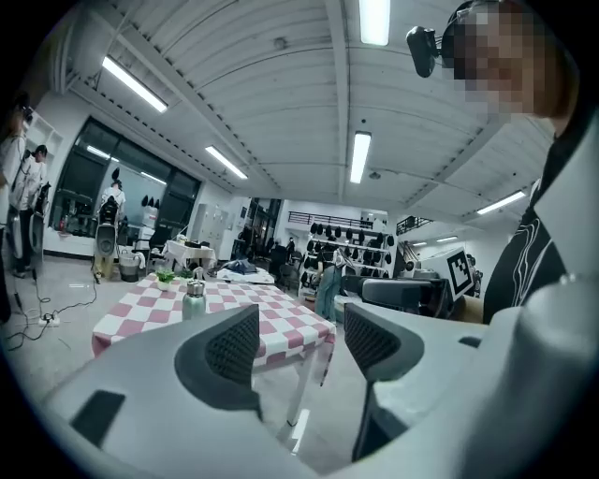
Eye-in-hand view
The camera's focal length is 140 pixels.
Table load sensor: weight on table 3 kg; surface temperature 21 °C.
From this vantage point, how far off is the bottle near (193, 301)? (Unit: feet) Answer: 1.1
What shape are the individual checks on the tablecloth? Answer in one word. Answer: Square
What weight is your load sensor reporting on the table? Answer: 3 kg
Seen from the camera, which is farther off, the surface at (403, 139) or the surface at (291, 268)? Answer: surface at (291, 268)
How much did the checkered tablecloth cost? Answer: I can't tell the tablecloth's price from a photo.
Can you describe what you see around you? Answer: I see a large indoor workspace with long ceiling lights, and a table with a checkered cloth in front of my gripper. A metallic bottle and something green and leafy are on the table. Several people are around the room, and racks holding dark items stand at the back.
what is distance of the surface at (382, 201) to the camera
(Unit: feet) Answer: 12.0
